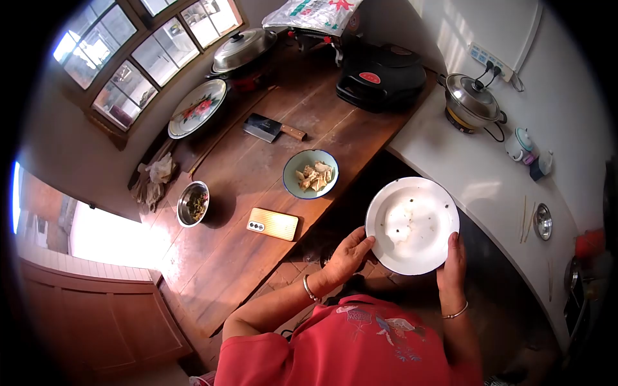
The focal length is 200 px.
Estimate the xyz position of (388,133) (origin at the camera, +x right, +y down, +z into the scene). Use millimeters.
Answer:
(251, -256, 630)

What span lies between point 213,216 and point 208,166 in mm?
223

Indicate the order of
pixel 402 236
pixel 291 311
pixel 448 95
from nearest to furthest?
1. pixel 291 311
2. pixel 402 236
3. pixel 448 95

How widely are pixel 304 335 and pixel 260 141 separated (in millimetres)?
654

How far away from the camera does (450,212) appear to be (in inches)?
13.12

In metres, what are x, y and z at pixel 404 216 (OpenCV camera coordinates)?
(0.185, 0.023, 0.389)

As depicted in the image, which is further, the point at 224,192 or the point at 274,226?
the point at 224,192

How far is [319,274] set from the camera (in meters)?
0.355

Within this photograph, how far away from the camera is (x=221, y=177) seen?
0.691 m

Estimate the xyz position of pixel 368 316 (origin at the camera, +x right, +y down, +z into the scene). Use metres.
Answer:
(0.088, 0.190, 0.292)

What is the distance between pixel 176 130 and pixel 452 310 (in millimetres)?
1145

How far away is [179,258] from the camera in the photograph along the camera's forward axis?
2.052 ft

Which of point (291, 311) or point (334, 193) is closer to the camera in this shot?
point (291, 311)

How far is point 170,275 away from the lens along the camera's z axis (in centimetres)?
61.3

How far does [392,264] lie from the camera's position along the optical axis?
36.1 cm

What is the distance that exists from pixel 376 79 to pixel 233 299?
89.1 centimetres

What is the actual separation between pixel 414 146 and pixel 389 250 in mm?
483

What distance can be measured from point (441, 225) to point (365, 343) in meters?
0.273

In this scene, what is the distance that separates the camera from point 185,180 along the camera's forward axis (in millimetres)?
718

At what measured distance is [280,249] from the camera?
0.576 meters

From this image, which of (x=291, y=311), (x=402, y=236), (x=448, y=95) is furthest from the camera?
(x=448, y=95)

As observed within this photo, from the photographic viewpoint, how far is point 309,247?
1302 millimetres
